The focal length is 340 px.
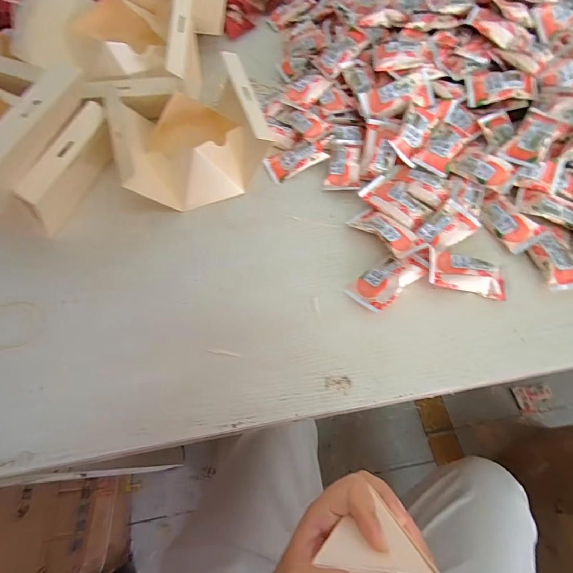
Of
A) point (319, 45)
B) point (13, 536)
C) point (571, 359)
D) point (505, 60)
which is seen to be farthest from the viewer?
point (13, 536)

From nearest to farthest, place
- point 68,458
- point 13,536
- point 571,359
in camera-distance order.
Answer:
point 68,458
point 571,359
point 13,536

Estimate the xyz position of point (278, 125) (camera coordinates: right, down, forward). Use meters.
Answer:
(-0.009, -0.196, 0.419)

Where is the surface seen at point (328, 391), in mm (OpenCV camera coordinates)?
(35, 86, 284)

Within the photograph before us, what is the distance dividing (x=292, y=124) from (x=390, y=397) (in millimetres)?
320

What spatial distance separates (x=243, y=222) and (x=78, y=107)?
19.7 cm

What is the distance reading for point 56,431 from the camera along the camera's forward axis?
28.2 cm

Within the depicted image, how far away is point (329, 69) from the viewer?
0.421m

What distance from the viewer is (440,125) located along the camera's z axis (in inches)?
15.02

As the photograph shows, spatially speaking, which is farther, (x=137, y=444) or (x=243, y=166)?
(x=243, y=166)

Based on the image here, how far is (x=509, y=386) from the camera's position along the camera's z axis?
94.6 centimetres

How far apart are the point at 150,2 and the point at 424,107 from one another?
0.368 m

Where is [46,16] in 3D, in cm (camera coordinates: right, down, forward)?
(-26.3, -29.5, 37.6)

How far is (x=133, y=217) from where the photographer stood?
0.379 m

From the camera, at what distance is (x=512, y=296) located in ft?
1.016

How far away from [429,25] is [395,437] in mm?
856

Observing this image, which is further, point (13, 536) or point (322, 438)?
point (322, 438)

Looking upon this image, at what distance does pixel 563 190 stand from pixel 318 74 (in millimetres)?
305

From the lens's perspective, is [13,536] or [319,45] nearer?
[319,45]

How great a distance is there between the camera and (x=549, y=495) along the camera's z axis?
1.918ft

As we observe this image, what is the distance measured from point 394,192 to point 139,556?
996 millimetres

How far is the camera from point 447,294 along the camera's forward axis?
32.0cm

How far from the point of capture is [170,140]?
0.385 metres
